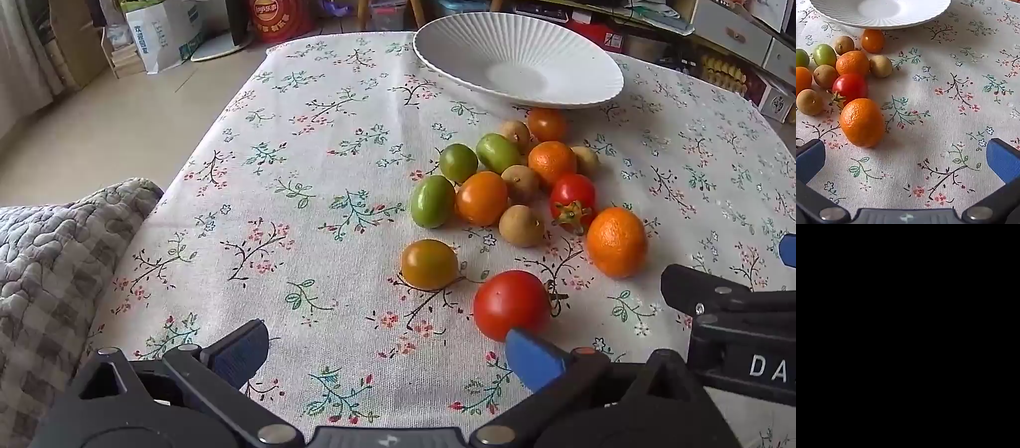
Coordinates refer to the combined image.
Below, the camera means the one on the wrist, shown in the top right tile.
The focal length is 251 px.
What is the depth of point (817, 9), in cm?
28.1
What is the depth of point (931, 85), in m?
0.264
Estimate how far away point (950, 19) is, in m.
0.357
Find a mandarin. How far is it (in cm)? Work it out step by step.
Location: (862, 122)
Edges: (858, 98), (866, 148)
Size in pixels = √((866 - 858)² + (148 - 98)²) = 51 px
Actual size ≈ 4.1 cm
Distance from the camera = focal length · actual size / size in pixels = 251 · 4.1 / 51 = 20.2 cm
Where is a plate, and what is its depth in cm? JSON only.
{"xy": [880, 2], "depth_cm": 36.5}
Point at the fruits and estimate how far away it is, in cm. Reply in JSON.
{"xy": [850, 86], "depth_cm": 22.1}
